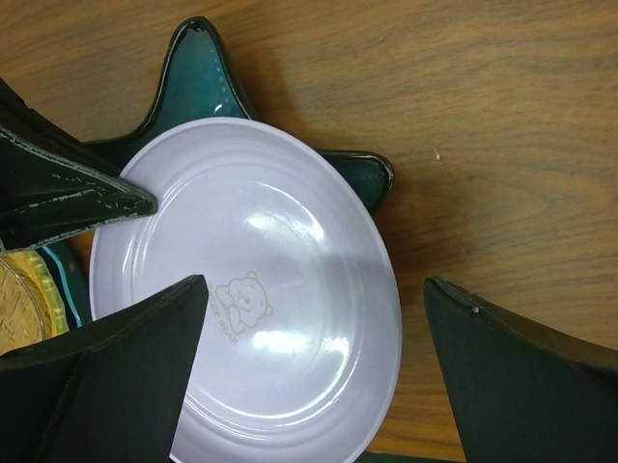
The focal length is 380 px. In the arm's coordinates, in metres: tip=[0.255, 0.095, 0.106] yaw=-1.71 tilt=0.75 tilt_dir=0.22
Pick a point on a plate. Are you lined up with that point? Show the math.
Plate: pixel (294, 373)
Where the gripper would land if lowered straight down: (339, 260)
Offset right in the image ≈ -0.024 m
Offset up in the image ≈ -0.066 m
Image right, in the arm's axes = (cos(yaw), sin(yaw)) = (cos(-1.71), sin(-1.71)) = (-0.139, -0.990)
Image up, in the arm's axes = (-sin(yaw), cos(yaw)) = (0.990, -0.139)
Move = offset right * image right + offset up * image up = -0.024 * (-0.139, -0.990) + (-0.066) * (0.990, -0.139) = (-0.062, 0.033) m
New position = tip + move = (0.255, 0.095) + (-0.062, 0.033) = (0.193, 0.128) m
Distance to move = sqrt((-0.062)^2 + 0.033^2) = 0.070 m
Lined up (within 0.02 m)? 0.070 >= 0.02, so no
